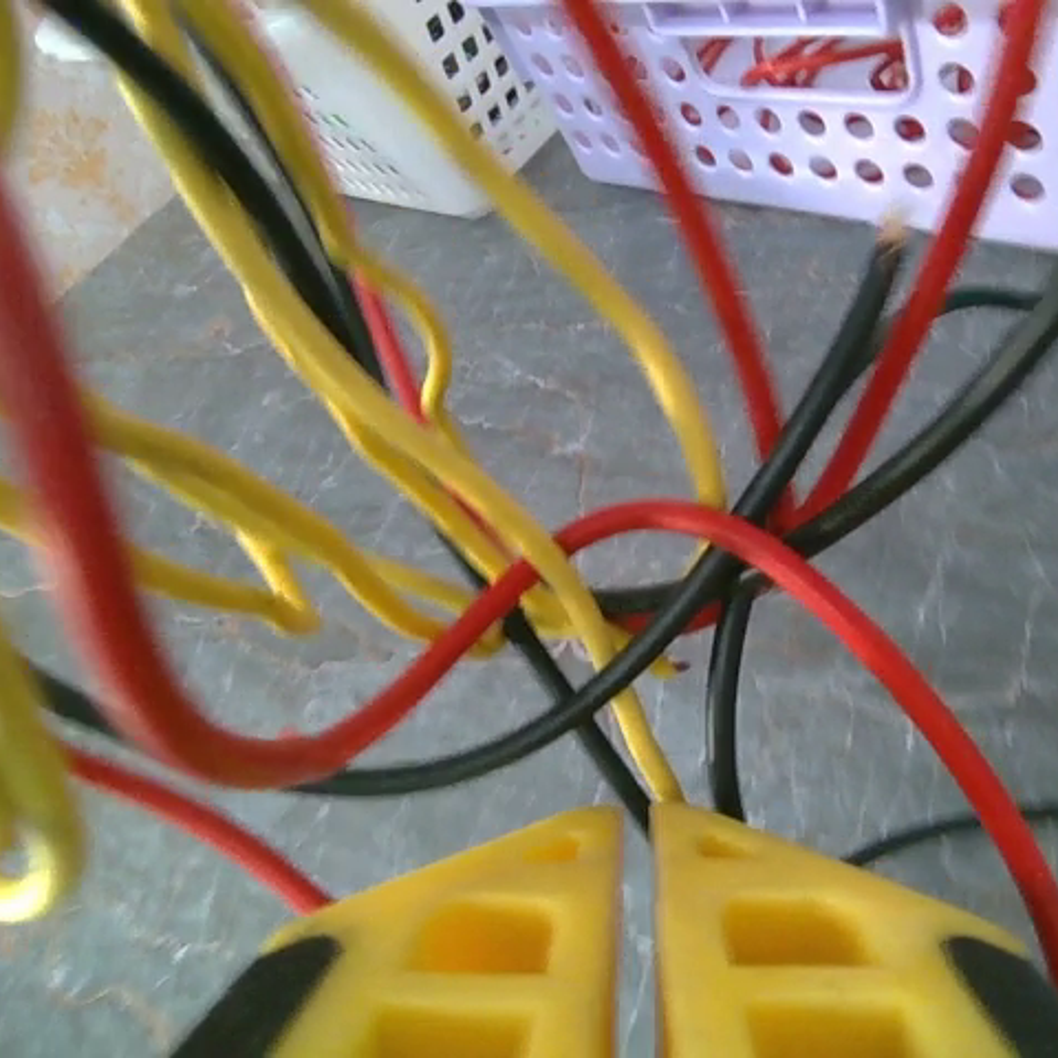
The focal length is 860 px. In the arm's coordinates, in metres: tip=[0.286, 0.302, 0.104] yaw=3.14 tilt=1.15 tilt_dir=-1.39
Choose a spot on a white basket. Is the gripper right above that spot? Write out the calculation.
White basket: pixel (827, 148)
Spot straight below the gripper: (818, 984)
Offset right in the image: about 0.039 m
Offset up in the image: about 0.202 m
Image right, in the arm's axes = (cos(yaw), sin(yaw)) = (cos(3.14), sin(3.14)) = (-1.000, 0.002)
Image up, in the arm's axes = (-sin(yaw), cos(yaw)) = (-0.002, -1.000)
Move = offset right * image right + offset up * image up = 0.039 * (-1.000, 0.002) + 0.202 * (-0.002, -1.000) = (-0.039, -0.202) m
New position = tip + move = (0.286, 0.302) + (-0.039, -0.202) = (0.247, 0.100) m
Distance to move = sqrt((-0.039)^2 + (-0.202)^2) = 0.206 m
Lined up (within 0.02 m)? 0.206 >= 0.02, so no
